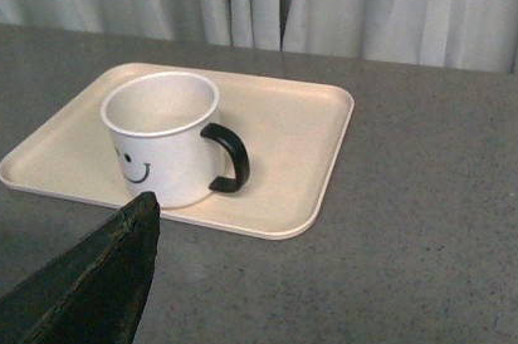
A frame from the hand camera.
- Find the true width of the mug located at (159,116). Measure in cm.
- about 8.7 centimetres
- How far is the mug located at (159,116) from where the picture was taken (cm)?
- about 45.3 centimetres
